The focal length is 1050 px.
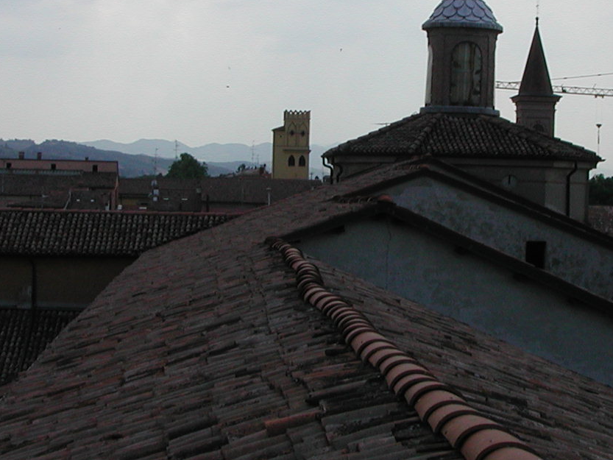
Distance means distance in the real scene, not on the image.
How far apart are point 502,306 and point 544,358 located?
890mm

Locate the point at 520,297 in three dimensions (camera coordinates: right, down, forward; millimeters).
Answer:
(2404, 759, 11706)

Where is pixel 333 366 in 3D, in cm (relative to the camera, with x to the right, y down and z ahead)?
(16, 78, 614)

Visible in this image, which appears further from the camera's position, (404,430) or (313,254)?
(313,254)

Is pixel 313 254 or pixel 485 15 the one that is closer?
pixel 313 254

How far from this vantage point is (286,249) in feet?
36.9

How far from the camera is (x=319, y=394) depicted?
18.5 ft

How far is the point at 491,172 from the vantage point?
2424 cm

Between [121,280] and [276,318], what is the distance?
1003 cm

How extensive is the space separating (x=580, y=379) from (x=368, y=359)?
3.85 m

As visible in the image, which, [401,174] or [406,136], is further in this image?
[406,136]

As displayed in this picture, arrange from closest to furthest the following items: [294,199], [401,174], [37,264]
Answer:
[401,174], [294,199], [37,264]

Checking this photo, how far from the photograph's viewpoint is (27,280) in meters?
28.8

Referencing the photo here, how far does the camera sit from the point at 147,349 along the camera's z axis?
8857 mm

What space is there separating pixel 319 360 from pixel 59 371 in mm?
3728

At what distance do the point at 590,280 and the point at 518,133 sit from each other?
8.42 metres

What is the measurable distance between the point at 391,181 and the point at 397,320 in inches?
295

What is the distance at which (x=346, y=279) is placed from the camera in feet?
34.2

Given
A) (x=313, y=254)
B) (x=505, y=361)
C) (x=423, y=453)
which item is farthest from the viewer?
(x=313, y=254)

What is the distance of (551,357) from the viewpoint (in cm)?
1155

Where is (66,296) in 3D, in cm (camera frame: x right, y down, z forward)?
(-632, 173, 2879)

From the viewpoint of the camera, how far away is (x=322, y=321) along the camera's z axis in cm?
756

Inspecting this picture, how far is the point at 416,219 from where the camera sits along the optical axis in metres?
11.9
